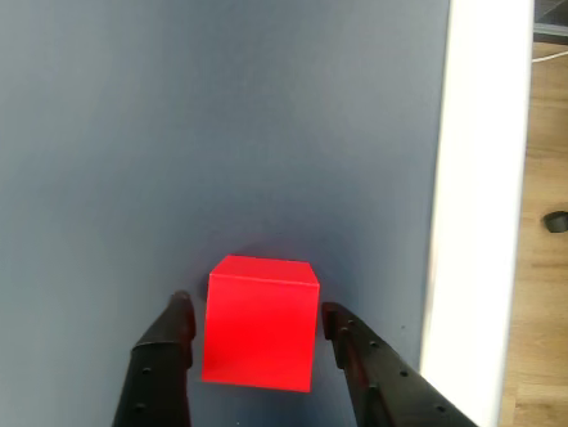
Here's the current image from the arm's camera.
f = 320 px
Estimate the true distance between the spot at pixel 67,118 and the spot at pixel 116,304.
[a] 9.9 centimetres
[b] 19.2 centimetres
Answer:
[a] 9.9 centimetres
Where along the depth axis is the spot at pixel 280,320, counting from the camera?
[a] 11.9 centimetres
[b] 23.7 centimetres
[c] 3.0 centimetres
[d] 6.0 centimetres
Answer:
[a] 11.9 centimetres
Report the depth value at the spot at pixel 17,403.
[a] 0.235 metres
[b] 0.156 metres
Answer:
[b] 0.156 metres
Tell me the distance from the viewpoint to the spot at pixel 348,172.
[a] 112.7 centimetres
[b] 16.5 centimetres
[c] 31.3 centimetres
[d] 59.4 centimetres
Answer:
[b] 16.5 centimetres
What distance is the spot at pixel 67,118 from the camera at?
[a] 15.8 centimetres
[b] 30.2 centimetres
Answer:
[a] 15.8 centimetres
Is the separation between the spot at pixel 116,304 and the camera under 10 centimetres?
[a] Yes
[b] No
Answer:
[b] No
